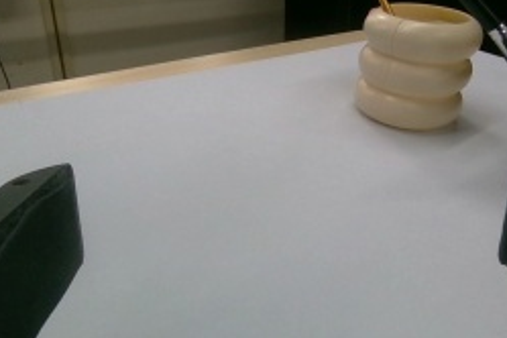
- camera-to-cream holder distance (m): 0.364
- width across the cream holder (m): 0.097
